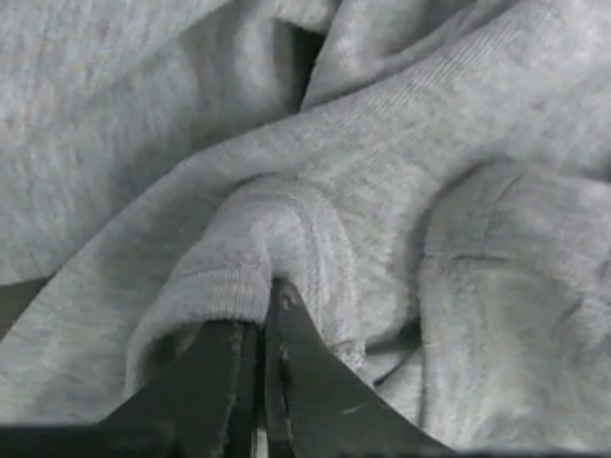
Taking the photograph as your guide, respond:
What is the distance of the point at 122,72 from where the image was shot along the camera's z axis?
12.9 cm

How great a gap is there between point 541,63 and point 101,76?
7.9 cm

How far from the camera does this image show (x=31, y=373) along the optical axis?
5.84 inches

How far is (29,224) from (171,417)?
82 millimetres

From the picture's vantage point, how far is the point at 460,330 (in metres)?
0.164

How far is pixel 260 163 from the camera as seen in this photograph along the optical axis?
14.2 centimetres

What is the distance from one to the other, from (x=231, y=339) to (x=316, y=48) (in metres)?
0.066

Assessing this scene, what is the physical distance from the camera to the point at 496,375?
17.1cm

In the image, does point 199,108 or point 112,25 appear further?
point 199,108

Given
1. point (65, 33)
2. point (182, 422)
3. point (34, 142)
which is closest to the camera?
point (182, 422)

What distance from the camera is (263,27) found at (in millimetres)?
138

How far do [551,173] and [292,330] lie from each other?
6.9cm

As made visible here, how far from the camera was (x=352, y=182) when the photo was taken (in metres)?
0.149

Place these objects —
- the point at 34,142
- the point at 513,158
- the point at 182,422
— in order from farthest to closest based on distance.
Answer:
the point at 513,158 > the point at 34,142 > the point at 182,422

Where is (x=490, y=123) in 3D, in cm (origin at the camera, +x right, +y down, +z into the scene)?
(3.7, -2.1, 15.1)

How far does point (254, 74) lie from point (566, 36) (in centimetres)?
5.8

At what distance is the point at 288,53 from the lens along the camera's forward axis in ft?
0.472

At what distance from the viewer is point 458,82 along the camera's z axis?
0.438 ft

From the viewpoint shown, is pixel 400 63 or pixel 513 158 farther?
pixel 513 158

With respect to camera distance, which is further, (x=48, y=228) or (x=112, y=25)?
(x=48, y=228)

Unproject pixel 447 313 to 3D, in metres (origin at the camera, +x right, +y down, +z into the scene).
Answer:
(0.030, 0.018, 0.163)

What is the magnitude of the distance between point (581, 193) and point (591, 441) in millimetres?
54

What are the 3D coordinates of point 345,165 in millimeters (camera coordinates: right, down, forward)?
(8, -13, 146)
